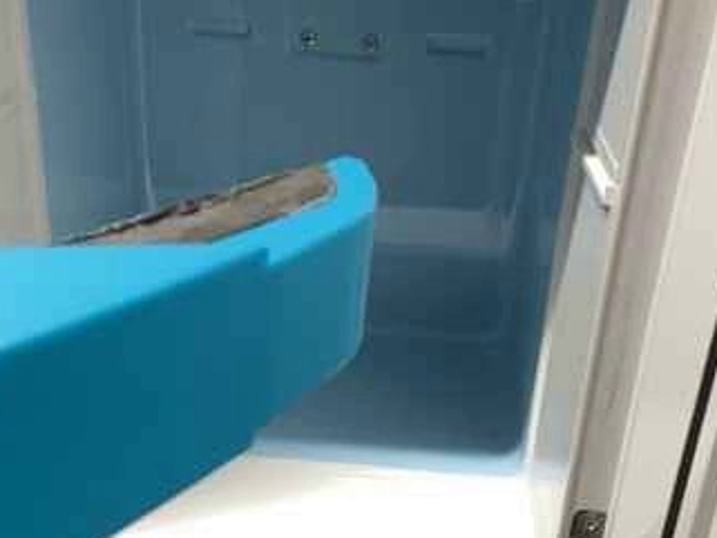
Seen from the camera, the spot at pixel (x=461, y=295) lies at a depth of 0.522 m.
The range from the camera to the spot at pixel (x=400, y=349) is 0.516 m.
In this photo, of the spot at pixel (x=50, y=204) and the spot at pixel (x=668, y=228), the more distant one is the spot at pixel (x=50, y=204).
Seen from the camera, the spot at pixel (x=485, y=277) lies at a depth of 0.516 m.
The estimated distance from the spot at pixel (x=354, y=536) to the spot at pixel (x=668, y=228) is 0.184 m.
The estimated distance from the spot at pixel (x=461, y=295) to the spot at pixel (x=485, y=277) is 0.017 m.
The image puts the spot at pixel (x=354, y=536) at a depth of 0.384 m.
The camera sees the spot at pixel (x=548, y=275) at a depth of 0.393 m.
